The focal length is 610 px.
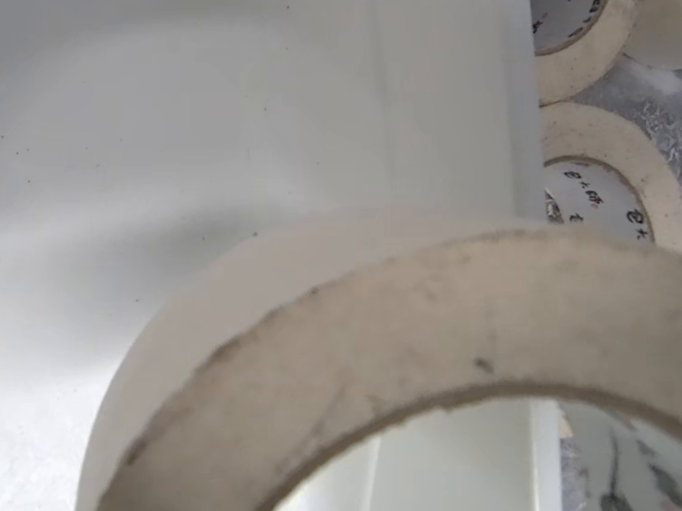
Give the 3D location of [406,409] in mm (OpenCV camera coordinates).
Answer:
(6, 15, 69)

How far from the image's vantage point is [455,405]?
0.07 m

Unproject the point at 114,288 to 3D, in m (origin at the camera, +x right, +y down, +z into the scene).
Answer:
(-0.078, 0.011, 0.201)

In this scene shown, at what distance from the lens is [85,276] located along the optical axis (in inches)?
7.70

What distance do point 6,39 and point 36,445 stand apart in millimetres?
130

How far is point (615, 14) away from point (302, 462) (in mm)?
250

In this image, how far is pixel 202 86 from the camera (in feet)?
0.70

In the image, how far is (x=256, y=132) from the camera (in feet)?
0.74

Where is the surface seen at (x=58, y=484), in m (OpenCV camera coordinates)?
(-0.097, 0.076, 0.198)

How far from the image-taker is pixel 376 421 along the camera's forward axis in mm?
68

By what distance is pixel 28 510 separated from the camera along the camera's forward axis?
19.3 centimetres

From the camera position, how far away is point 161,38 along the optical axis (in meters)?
0.20

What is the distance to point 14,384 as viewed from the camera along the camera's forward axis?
0.19 m

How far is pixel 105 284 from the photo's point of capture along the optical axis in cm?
20.0
